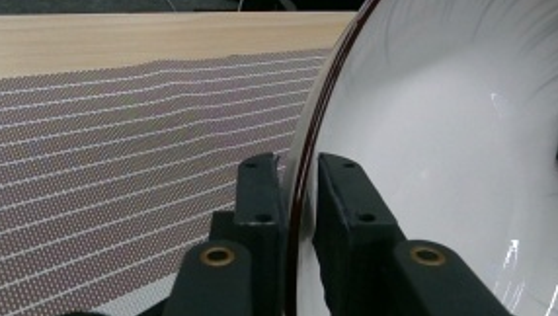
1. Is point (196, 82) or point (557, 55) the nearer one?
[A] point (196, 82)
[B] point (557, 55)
[B]
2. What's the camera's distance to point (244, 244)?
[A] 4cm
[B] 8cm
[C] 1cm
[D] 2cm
[B]
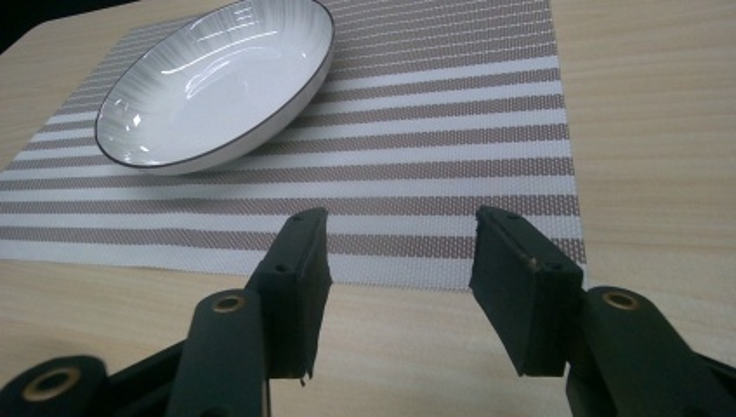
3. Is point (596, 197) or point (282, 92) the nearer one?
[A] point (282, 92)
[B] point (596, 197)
[B]
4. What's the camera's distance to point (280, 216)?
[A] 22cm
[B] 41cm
[A]
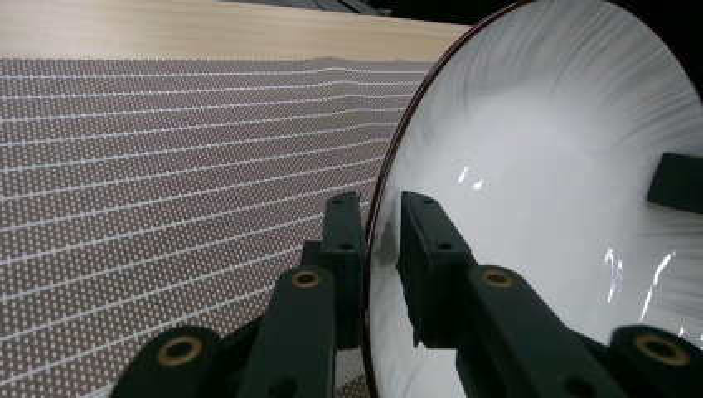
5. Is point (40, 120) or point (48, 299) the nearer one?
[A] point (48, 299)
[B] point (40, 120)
[A]
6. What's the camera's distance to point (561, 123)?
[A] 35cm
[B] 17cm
[B]
